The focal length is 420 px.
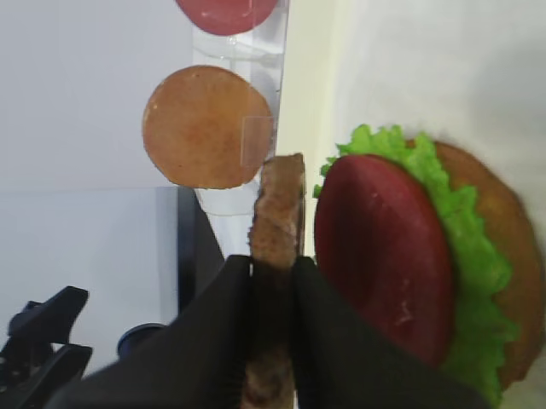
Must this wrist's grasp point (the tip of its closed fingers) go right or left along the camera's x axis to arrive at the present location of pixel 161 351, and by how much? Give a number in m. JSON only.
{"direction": "left", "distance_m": 0.018}

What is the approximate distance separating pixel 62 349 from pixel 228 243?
240 mm

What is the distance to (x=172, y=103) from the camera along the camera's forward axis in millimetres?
302

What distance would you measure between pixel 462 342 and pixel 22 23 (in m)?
0.74

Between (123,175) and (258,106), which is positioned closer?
(258,106)

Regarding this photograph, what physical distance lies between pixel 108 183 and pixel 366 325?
757mm

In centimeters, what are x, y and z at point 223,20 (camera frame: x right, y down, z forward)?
(-3.6, -12.0, 29.4)

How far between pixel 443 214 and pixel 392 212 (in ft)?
0.06

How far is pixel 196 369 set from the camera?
6.2 centimetres

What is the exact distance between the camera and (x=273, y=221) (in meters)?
0.11

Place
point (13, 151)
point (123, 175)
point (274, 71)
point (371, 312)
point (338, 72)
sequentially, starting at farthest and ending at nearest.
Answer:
1. point (123, 175)
2. point (13, 151)
3. point (274, 71)
4. point (338, 72)
5. point (371, 312)

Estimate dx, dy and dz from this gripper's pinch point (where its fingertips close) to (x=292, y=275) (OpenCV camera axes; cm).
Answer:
(0.5, -0.4, -1.6)

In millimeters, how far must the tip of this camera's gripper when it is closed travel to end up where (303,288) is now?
27

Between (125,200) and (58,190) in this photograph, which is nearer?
(58,190)

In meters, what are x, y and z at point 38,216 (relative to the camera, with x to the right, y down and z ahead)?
(-0.520, 0.054, 0.923)

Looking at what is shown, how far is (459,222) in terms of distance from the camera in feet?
0.40

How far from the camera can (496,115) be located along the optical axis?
0.439 feet

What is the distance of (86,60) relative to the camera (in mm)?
684

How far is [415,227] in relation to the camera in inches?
5.10

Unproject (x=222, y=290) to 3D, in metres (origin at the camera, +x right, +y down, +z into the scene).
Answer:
(-0.012, 0.022, 0.093)

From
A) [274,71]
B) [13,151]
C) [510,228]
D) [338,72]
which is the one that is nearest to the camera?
[510,228]

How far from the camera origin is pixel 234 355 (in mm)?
83

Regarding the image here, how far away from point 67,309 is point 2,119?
0.43 m

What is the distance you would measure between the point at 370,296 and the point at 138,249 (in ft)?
3.15

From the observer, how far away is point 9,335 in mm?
391

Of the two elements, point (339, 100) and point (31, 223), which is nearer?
point (339, 100)

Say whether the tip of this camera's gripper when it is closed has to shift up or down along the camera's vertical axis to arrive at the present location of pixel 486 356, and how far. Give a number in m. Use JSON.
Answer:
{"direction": "down", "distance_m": 0.020}
